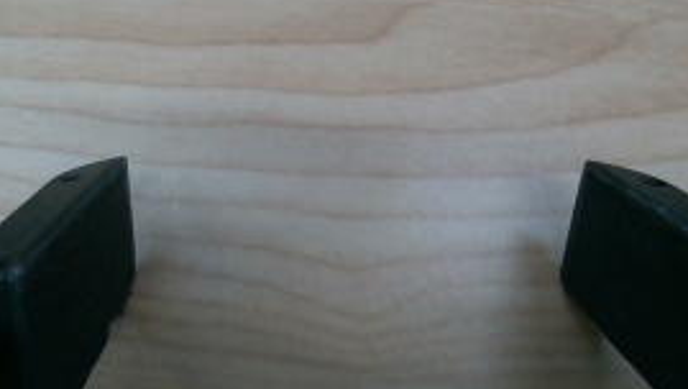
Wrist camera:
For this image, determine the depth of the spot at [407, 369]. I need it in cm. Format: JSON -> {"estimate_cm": 9.7}
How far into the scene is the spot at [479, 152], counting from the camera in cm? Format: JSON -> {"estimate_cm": 11.6}
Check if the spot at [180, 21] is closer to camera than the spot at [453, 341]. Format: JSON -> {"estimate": false}
